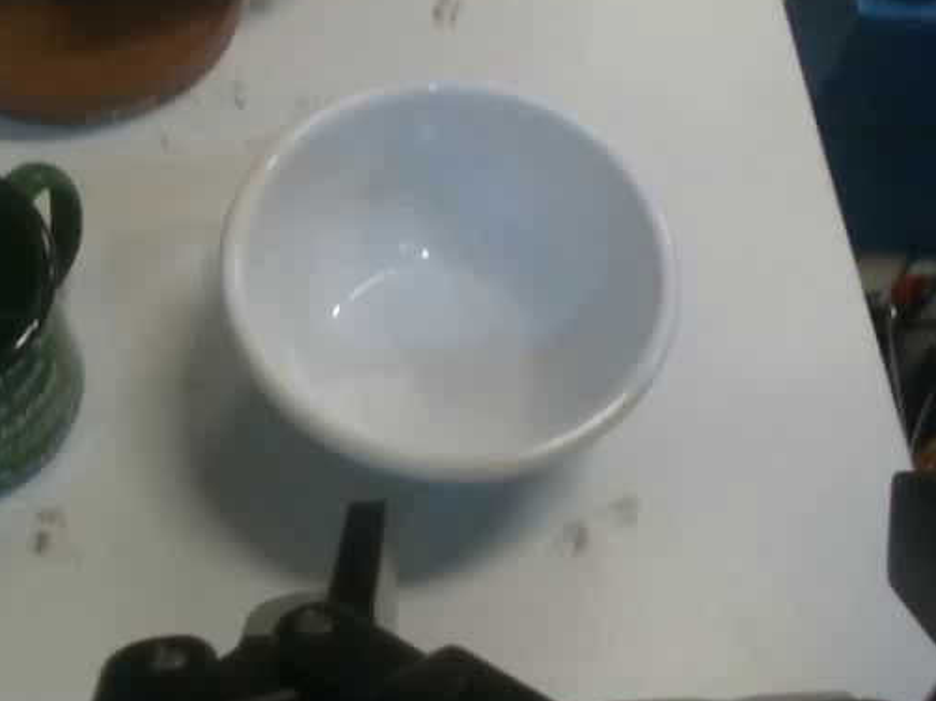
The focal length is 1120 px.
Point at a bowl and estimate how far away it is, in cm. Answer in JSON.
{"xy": [446, 278], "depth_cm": 41.1}
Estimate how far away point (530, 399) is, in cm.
38.4
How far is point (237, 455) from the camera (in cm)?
39.0
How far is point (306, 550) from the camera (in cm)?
37.4
